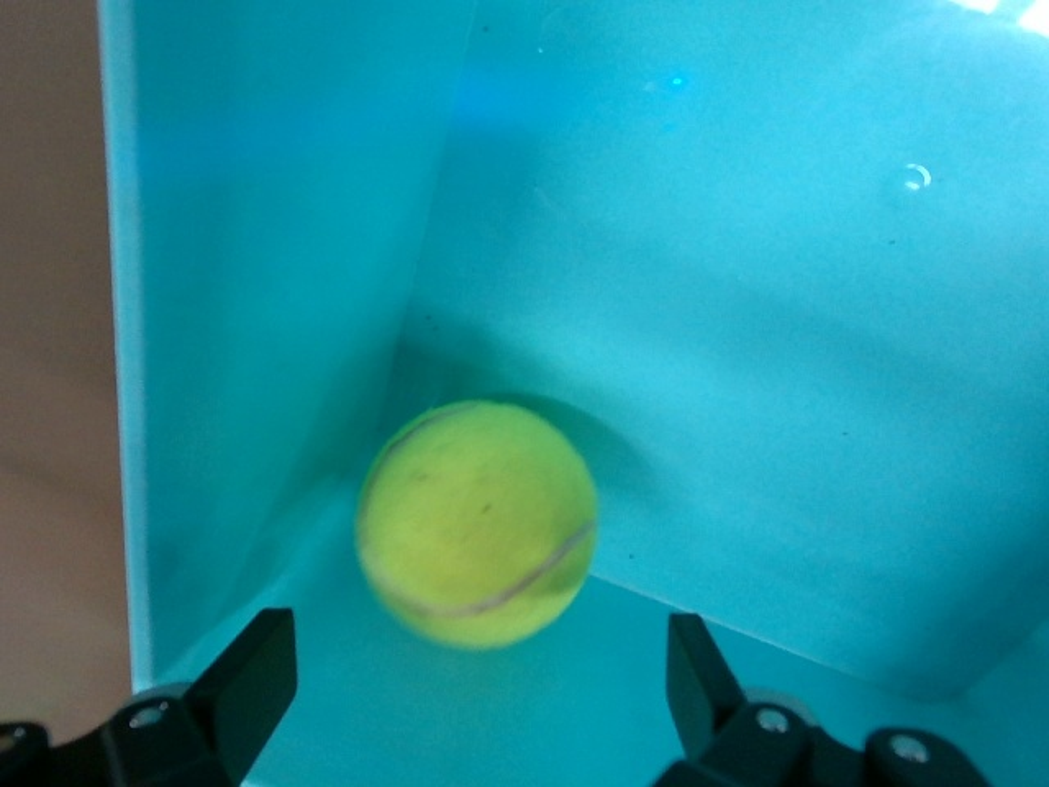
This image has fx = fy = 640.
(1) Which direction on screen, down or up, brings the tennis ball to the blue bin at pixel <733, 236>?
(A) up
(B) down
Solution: A
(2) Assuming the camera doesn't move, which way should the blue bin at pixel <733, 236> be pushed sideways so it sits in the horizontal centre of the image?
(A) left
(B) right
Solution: A
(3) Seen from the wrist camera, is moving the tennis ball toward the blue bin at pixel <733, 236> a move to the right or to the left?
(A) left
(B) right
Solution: B
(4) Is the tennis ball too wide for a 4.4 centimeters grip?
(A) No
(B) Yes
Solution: B
